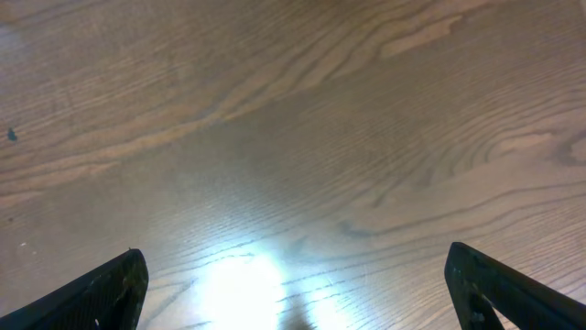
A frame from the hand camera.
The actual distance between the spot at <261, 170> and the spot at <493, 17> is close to 14 in.
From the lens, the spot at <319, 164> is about 15 in away.
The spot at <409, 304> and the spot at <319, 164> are 9 in apart.
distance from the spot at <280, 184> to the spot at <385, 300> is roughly 9 in
